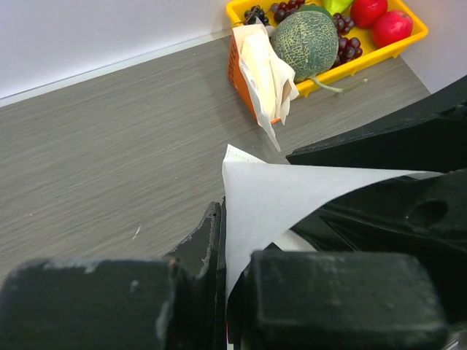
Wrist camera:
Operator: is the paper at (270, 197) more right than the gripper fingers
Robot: yes
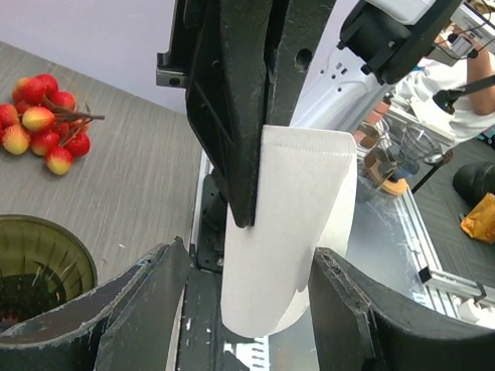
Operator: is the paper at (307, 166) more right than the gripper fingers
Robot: yes
